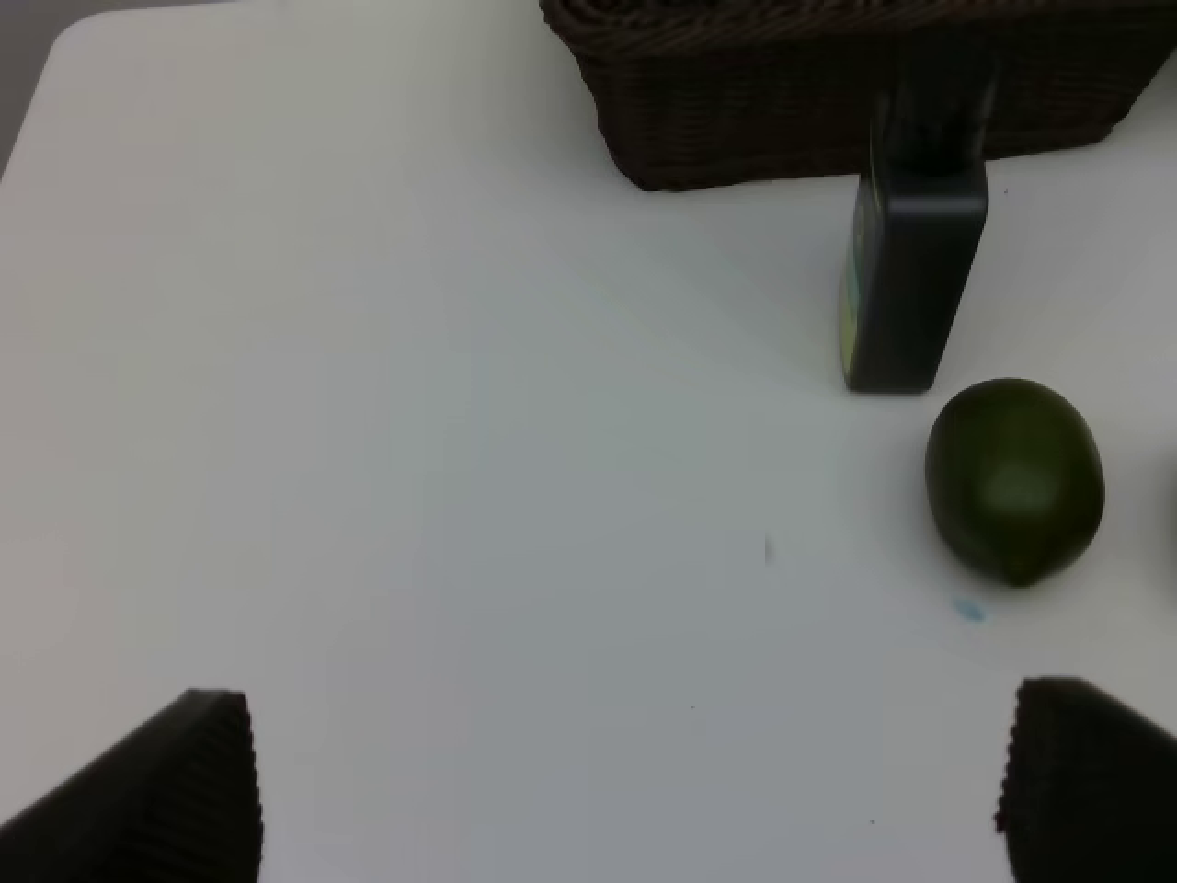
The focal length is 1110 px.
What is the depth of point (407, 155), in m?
0.539
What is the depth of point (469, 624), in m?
0.395
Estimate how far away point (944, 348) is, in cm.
42.2
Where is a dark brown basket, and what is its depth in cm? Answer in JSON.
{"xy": [718, 92], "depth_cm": 46.1}
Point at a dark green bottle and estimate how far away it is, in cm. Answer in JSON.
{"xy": [922, 210], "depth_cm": 36.8}
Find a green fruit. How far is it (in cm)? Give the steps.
Position in the image: (1012, 468)
Opposite edges: (982, 383), (1046, 575)
Span in pixels = sqrt((1046 - 982)^2 + (575 - 383)^2) = 202 px
True span: about 7.2 cm
Distance = focal length * true span / span in pixels = 1110 * 7.2 / 202 = 39.6 cm
